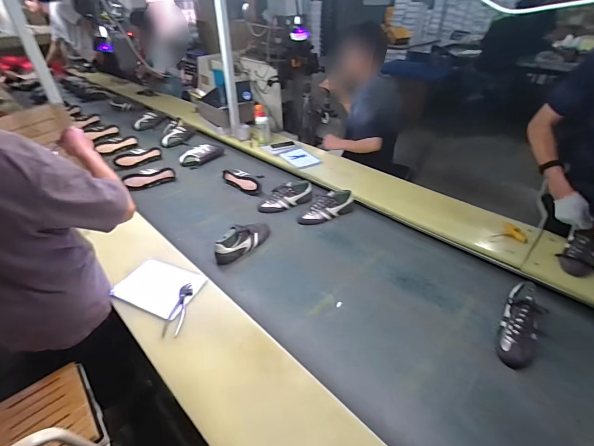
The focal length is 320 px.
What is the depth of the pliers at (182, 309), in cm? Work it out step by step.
Opposite edges: (183, 285), (163, 337)
True span across the line of sight ≈ 16.9 cm
Span in pixels = √((183 − 163)² + (337 − 285)²) = 56 px
Distance from the camera = focal length × true span / span in pixels = 320 × 16.9 / 56 = 96.6 cm
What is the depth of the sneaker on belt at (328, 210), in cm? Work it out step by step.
Opposite edges: (297, 220), (353, 197)
True span across the line of sight ≈ 27.2 cm
Span in pixels = √((353 − 297)² + (220 − 197)²) = 61 px
Distance from the camera = focal length × true span / span in pixels = 320 × 27.2 / 61 = 142.7 cm
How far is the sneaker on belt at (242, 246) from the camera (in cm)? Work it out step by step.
Opposite edges: (214, 257), (268, 225)
True span across the line of sight ≈ 24.6 cm
Span in pixels = √((268 − 214)² + (257 − 225)²) = 63 px
Distance from the camera = focal length × true span / span in pixels = 320 × 24.6 / 63 = 125.0 cm
